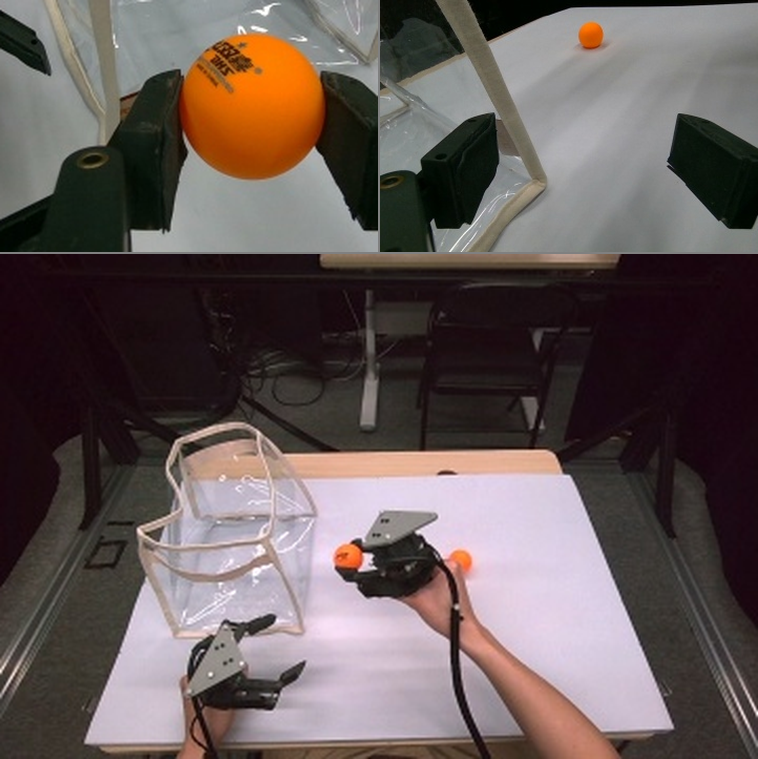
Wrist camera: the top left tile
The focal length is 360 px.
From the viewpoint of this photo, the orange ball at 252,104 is 6.9 cm away.
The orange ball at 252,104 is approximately 3.2 cm in width.
